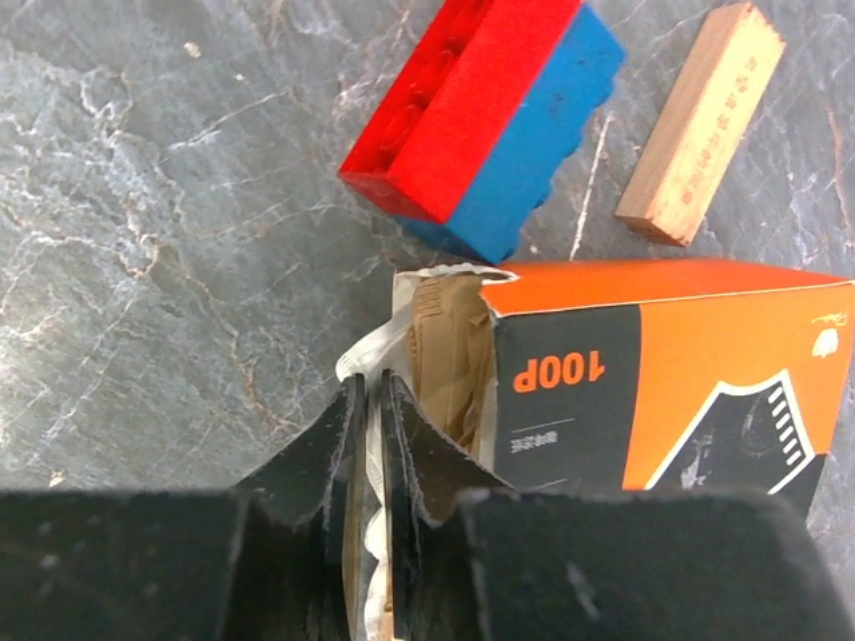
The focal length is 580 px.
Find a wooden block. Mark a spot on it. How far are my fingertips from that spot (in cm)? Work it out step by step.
Where the fingertips would meet: at (373, 387), depth ≈ 15.0 cm
Wooden block: at (738, 47), depth ≈ 18.3 cm
Ahead = object depth − fingertip depth = 18.3 − 15.0 = 3.3 cm
Right of the fingertips ≈ 11.6 cm
Down from the fingertips ≈ -10.5 cm
Total distance = √(ahead² + right² + down²) = √(3.3² + 11.6² + (-10.5)²) = 16.0 cm
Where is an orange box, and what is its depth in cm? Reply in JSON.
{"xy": [663, 379], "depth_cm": 15.4}
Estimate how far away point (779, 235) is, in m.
0.24
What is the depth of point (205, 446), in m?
0.16
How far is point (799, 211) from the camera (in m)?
0.24
